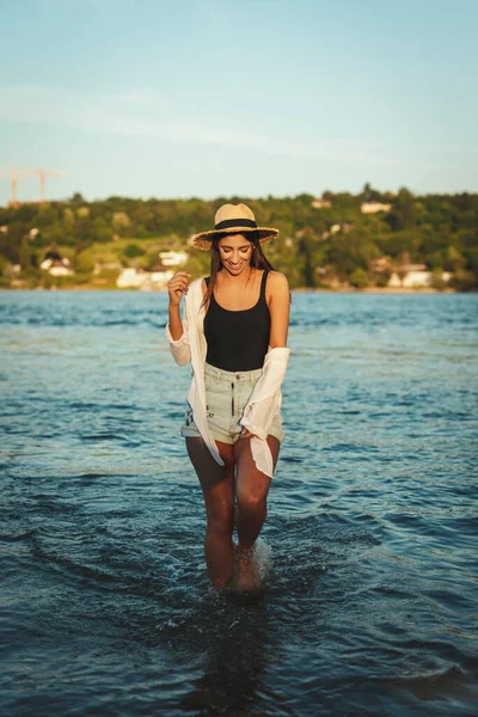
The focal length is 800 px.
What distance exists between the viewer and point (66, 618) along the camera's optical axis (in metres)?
5.31

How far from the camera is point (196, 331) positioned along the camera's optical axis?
536cm

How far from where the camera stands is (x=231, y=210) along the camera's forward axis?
211 inches

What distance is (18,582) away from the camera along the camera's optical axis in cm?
595

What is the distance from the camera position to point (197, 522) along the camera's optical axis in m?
7.71

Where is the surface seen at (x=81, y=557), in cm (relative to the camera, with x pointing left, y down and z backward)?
(130, 165, -661)

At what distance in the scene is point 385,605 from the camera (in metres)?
5.58

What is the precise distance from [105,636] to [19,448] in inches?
253

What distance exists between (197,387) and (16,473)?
4.93 meters

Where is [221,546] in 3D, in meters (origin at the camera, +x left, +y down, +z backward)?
(0.12, 1.32, -5.59)

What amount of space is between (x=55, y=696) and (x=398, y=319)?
55998 millimetres

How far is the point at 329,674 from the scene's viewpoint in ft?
14.9

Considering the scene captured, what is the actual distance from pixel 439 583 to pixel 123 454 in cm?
577

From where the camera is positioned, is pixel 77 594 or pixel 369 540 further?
pixel 369 540

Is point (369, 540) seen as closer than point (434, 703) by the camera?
No

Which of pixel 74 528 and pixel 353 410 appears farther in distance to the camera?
pixel 353 410

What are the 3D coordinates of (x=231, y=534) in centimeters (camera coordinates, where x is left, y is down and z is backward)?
(5, 125, -564)

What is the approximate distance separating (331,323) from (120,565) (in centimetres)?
4720

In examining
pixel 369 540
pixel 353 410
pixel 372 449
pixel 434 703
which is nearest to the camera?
pixel 434 703

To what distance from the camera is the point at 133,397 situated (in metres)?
16.7

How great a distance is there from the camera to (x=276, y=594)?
5863 millimetres

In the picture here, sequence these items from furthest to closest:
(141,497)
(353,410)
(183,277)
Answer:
1. (353,410)
2. (141,497)
3. (183,277)

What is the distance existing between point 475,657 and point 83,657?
91.6 inches
